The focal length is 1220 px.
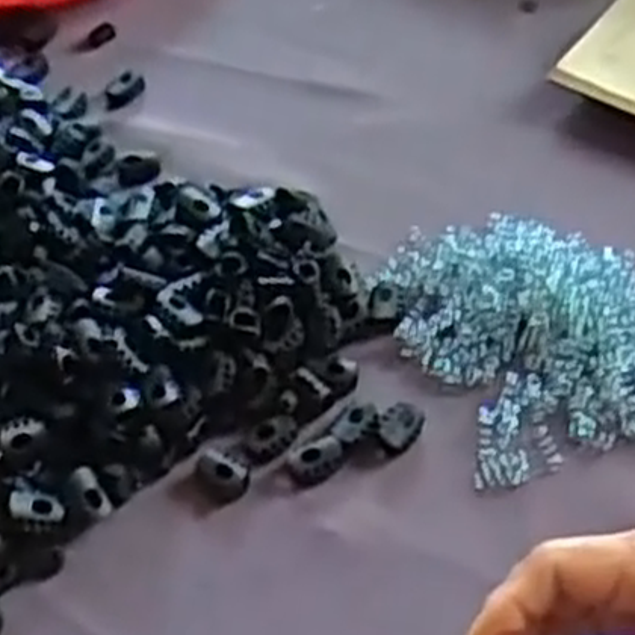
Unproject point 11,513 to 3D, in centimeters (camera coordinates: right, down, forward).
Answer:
(-11.8, 7.5, 48.2)

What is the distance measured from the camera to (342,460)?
495 millimetres

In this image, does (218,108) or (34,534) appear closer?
(34,534)

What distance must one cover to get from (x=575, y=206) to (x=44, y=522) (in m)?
0.285

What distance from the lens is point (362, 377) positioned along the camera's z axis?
1.705 ft

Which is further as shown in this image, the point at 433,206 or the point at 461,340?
the point at 433,206

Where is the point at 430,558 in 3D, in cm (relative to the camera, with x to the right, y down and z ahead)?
(4.3, 9.3, 46.7)

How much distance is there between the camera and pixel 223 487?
0.494m

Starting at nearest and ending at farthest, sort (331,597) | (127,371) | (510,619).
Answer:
1. (510,619)
2. (331,597)
3. (127,371)

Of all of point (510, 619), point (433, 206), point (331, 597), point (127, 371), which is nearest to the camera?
point (510, 619)

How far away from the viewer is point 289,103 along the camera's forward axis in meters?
0.645

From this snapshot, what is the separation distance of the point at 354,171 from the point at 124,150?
12.0 centimetres

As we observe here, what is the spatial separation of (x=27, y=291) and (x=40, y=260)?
0.070ft

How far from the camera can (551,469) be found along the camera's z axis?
0.488 meters

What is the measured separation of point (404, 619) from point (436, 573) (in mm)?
22

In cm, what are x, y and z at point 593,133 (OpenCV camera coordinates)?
(13.7, -9.1, 59.4)

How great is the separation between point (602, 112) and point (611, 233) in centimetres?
6.5

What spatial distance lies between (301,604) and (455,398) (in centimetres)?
11.1

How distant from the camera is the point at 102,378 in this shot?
1.663ft

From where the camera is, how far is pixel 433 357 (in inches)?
20.65

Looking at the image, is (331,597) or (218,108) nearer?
(331,597)

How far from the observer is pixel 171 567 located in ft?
1.570

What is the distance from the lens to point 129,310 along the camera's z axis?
20.48 inches
